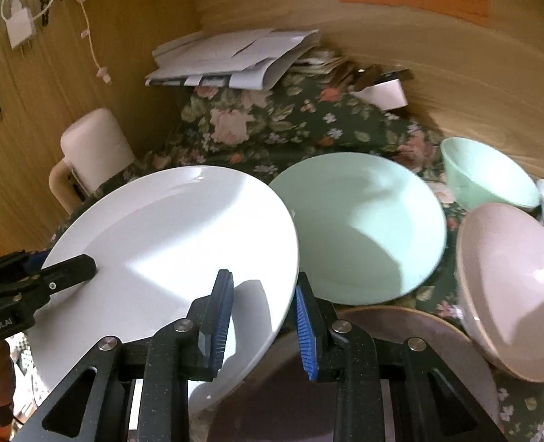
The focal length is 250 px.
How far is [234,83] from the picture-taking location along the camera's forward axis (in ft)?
0.743

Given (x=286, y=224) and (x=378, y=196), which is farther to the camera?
(x=378, y=196)

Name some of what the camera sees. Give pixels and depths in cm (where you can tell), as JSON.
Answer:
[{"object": "mint plate", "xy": [360, 233], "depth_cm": 22.6}, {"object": "mint bowl", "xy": [486, 176]}, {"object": "white plate", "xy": [169, 241], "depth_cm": 16.0}, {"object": "tilted pink bowl", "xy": [518, 294]}, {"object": "brown-rimmed pink plate", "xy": [445, 340], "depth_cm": 13.3}]

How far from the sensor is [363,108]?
24.0 centimetres

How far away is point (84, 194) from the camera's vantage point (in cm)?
26.8

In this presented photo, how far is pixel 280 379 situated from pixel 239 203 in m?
0.119

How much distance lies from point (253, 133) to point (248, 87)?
0.240 ft

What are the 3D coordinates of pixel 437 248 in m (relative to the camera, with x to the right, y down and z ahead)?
(0.143, 0.024, 0.182)

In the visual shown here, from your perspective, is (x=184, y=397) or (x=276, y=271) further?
(x=276, y=271)

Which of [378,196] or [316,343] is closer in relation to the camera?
[316,343]

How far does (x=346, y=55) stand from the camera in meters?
0.291

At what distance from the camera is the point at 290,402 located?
0.133m

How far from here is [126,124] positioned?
1.009 ft

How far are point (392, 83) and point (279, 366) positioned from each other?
29.8cm

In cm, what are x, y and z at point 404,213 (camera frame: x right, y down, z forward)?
(13.5, -0.7, 23.1)

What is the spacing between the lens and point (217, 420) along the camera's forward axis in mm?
118

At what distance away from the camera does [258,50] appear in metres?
0.235
